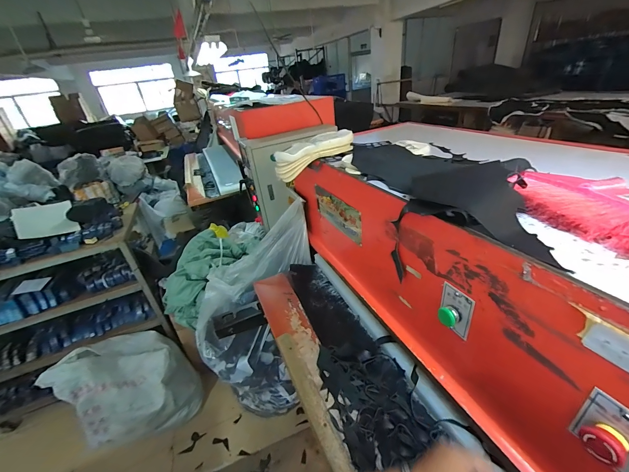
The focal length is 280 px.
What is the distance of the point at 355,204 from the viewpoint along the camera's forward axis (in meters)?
0.694

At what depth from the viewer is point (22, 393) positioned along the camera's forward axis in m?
1.369

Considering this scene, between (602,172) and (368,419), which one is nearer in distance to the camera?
(368,419)

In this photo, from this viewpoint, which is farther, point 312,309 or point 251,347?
point 251,347

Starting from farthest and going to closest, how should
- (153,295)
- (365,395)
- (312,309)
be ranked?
(153,295), (312,309), (365,395)

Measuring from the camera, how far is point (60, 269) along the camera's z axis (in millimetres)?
1332

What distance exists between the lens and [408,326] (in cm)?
63.7

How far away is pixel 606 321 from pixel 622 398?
0.086 m

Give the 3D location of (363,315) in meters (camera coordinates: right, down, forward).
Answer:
(0.142, 0.229, 0.795)

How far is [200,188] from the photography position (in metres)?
1.957

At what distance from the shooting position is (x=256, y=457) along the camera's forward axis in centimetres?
128.9

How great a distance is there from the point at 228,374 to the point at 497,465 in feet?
2.862

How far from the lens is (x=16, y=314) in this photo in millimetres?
1185

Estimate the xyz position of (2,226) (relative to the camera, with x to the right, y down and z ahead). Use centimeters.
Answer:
(-124.4, -3.9, 110.5)

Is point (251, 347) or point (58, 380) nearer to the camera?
point (251, 347)

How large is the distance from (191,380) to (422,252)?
1524 millimetres

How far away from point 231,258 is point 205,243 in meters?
0.186

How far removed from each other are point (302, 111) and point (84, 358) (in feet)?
5.388

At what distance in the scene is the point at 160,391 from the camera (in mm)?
1323

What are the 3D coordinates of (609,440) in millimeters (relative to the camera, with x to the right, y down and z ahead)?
(313, 217, 294)

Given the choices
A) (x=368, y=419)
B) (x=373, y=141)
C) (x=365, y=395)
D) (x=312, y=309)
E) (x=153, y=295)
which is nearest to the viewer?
(x=368, y=419)

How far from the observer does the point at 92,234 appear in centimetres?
133.9

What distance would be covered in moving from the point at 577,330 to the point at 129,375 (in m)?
1.631
